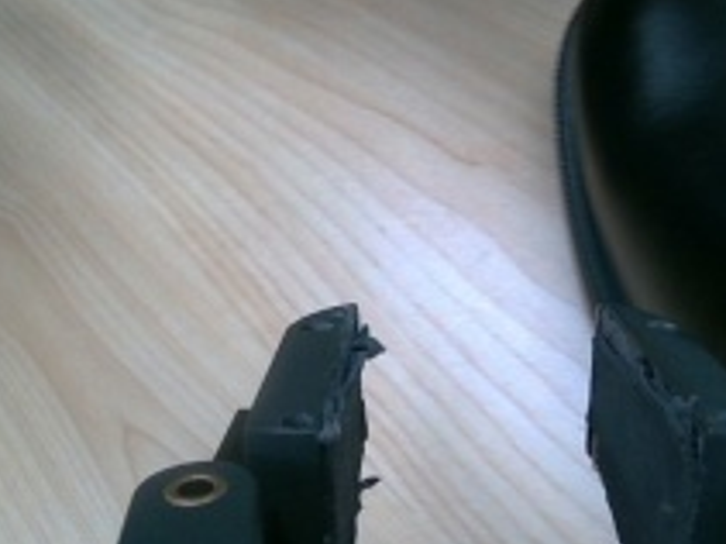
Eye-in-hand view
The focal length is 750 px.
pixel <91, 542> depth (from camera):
206 mm
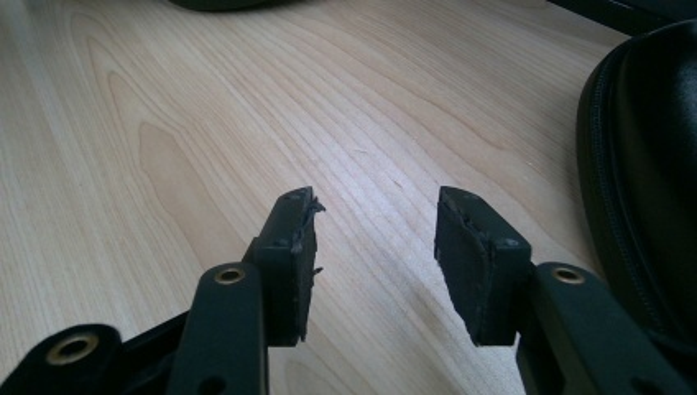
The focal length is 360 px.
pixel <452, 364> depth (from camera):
127 mm
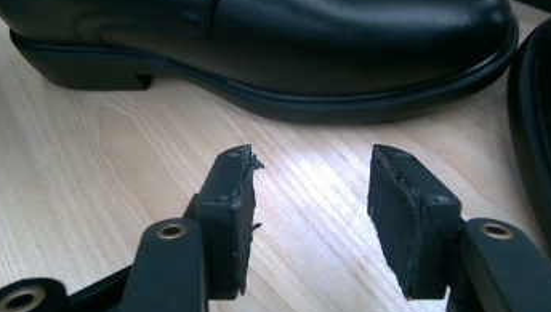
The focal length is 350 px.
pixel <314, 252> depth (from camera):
151 mm
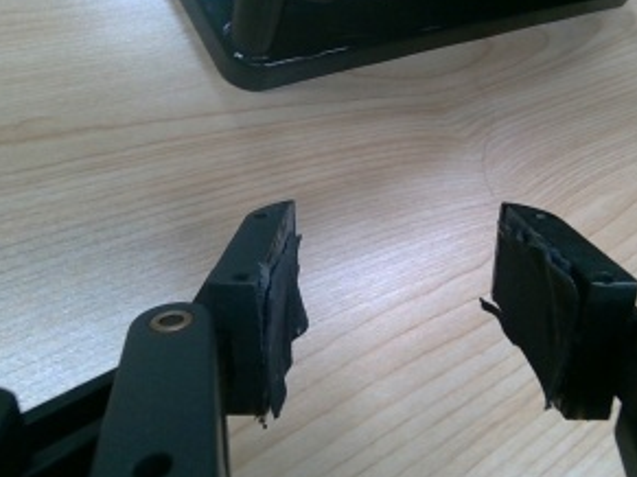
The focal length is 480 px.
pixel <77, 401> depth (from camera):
69 mm
